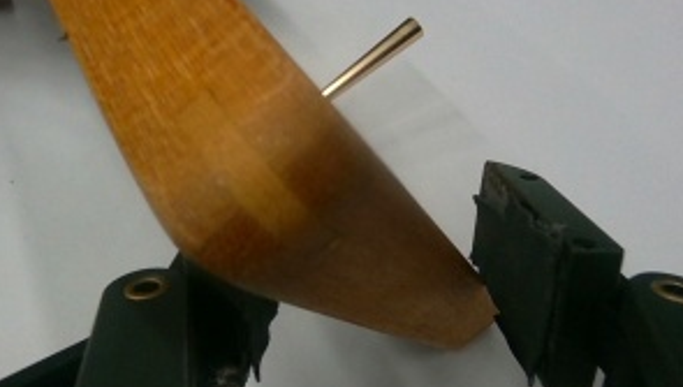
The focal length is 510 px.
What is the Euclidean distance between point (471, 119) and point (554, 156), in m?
About 0.033 metres

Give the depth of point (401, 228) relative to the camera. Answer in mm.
About 66 millimetres

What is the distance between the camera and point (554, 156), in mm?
About 183 millimetres

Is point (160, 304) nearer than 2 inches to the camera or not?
No

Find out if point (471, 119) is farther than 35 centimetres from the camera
No

